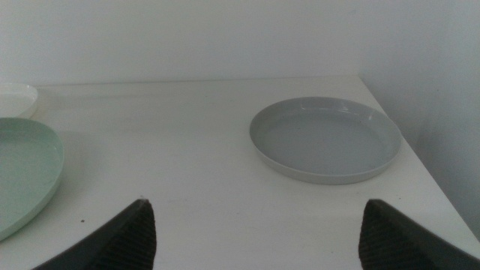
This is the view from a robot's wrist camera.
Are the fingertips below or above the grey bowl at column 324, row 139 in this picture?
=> below
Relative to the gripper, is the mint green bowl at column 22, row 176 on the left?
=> yep
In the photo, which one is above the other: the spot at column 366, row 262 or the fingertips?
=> the fingertips
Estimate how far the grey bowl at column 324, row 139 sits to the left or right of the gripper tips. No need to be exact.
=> right by 10 cm
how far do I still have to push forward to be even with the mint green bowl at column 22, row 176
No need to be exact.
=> approx. 25 cm
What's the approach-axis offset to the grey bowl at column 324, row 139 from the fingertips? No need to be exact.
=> approx. 31 cm
